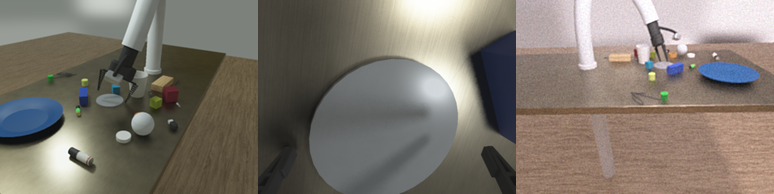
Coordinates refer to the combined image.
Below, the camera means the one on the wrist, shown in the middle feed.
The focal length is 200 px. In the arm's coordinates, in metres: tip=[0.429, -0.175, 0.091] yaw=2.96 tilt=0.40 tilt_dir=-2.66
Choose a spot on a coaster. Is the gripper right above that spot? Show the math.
Coaster: pixel (383, 127)
Going straight down, the gripper lands at: (380, 136)
Error right in the picture ≈ 0.002 m
Error up in the picture ≈ 0.006 m
Picture right, in the arm's axes = (cos(yaw), sin(yaw)) = (cos(2.96), sin(2.96)) = (-0.984, 0.181)
Picture up, in the arm's axes = (-sin(yaw), cos(yaw)) = (-0.181, -0.984)
Move = error right × picture right + error up × picture up = 0.002 × (-0.984, 0.181) + 0.006 × (-0.181, -0.984) = (-0.003, -0.006) m
Goal = tip + move = (0.429, -0.175) + (-0.003, -0.006) = (0.426, -0.181) m
Length of the move = √((-0.003)² + (-0.006)²) = 0.007 m
Lined up (within 0.02 m)? 0.007 < 0.02, so yes
